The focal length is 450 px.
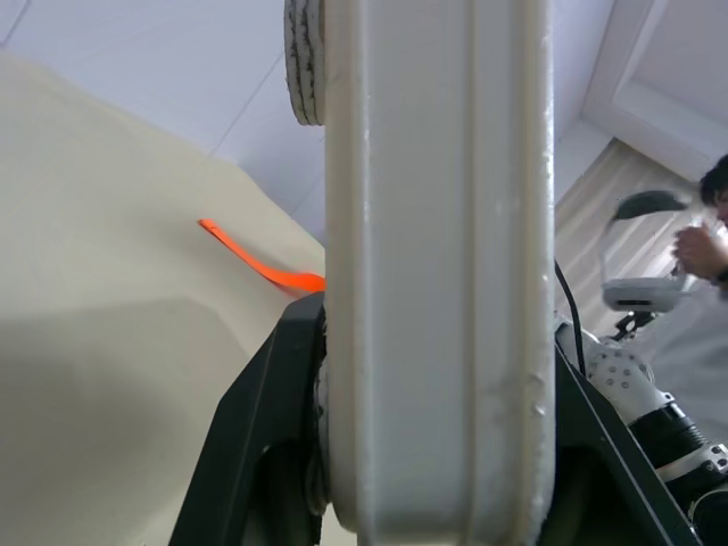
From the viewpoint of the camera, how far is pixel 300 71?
71 mm

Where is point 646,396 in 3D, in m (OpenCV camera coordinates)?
(0.213, 0.092, 0.333)

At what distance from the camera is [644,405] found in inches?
13.01

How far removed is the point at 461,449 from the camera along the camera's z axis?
0.06 m

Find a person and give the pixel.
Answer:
(712, 226)

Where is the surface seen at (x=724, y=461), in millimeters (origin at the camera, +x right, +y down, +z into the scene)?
(268, 139, 330)

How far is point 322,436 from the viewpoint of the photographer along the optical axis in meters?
0.06

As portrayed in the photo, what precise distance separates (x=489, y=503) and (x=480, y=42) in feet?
0.20

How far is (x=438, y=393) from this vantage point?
5.7 centimetres

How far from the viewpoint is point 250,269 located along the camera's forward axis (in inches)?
18.03

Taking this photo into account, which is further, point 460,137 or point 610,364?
point 610,364

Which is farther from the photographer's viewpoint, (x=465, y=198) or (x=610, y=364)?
(x=610, y=364)

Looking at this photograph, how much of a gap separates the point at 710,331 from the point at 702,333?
0.01 meters

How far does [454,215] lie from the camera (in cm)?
5.8

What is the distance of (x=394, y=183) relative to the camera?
0.193ft

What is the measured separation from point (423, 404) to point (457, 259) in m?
0.02

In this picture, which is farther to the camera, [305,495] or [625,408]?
[625,408]
